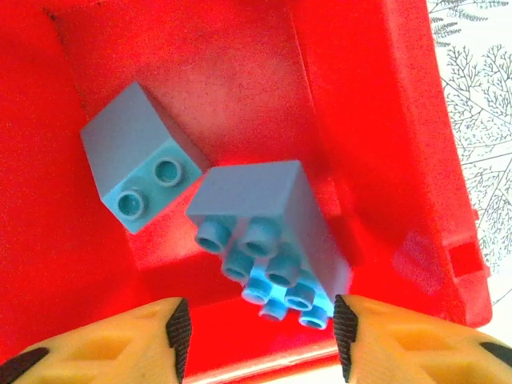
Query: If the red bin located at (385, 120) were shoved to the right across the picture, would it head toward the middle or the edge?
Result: the edge
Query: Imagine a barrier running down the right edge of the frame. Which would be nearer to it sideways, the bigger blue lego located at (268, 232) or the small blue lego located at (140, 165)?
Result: the bigger blue lego
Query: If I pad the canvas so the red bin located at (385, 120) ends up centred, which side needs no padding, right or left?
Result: left
